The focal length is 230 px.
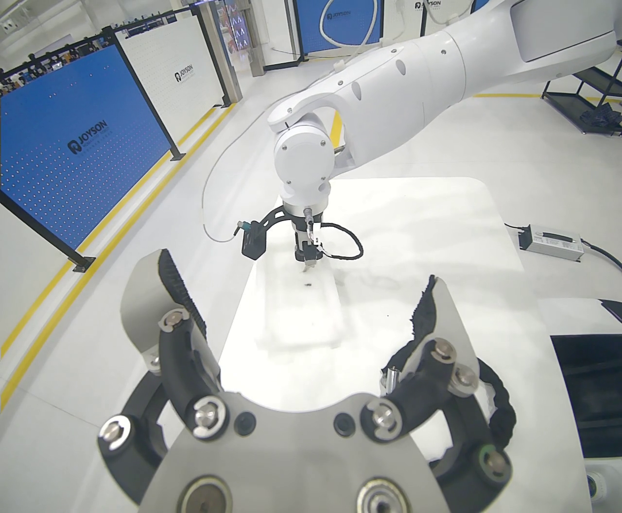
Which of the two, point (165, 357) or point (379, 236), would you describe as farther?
point (379, 236)

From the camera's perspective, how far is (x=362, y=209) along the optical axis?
645mm

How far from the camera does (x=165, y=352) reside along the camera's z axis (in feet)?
0.255

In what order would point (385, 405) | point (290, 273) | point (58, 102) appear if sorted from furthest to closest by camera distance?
point (58, 102)
point (290, 273)
point (385, 405)

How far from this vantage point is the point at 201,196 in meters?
2.003

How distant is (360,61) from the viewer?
23.7cm

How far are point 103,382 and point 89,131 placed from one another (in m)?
1.806

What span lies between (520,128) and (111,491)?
3611 mm

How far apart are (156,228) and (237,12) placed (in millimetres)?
4120

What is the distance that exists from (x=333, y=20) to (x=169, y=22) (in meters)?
2.972

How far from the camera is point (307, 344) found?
0.445 meters

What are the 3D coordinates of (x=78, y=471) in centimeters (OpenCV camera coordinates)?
(-92.9, 89.1, 85.1)

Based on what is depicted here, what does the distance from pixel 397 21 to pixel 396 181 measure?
5051 millimetres

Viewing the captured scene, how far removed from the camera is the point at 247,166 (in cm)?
219.4

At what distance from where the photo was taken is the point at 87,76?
1.577 metres

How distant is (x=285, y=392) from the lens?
0.400 meters

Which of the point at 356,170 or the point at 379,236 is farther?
the point at 356,170

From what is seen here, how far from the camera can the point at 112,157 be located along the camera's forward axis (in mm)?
1873

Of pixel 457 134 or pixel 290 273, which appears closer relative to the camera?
pixel 290 273

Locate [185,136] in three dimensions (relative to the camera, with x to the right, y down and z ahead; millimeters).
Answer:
(-1391, -1531, 2801)

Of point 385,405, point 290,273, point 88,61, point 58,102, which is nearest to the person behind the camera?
point 385,405

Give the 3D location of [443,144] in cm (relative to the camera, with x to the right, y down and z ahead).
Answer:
(126.1, -101.0, 194.7)

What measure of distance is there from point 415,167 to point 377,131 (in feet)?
6.156
